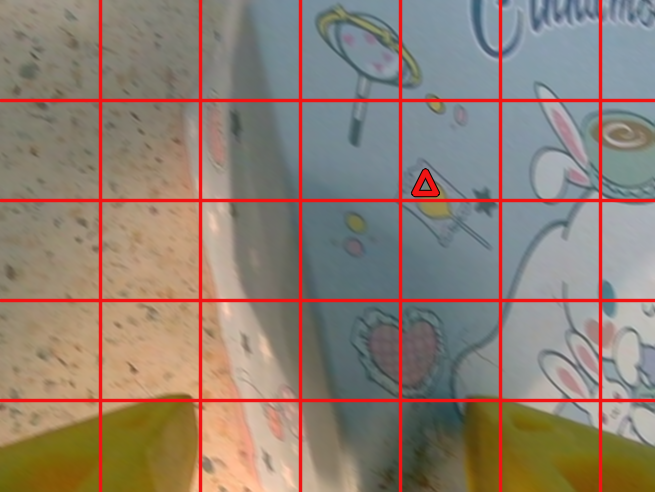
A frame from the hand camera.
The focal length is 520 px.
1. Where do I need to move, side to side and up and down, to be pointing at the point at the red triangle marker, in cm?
1.9 cm to the right, 3.7 cm up
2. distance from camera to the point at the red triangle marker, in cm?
10.0 cm
